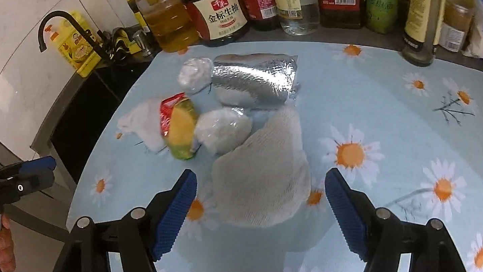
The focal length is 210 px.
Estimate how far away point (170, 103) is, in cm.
21.2
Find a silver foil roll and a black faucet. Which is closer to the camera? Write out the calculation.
Silver foil roll: at (258, 81), depth ≈ 19.2 cm
Black faucet: at (99, 51), depth ≈ 50.3 cm
Depths: 19.2 < 50.3
Closer to the camera: silver foil roll
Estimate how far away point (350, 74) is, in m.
0.229
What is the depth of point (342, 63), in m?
0.242
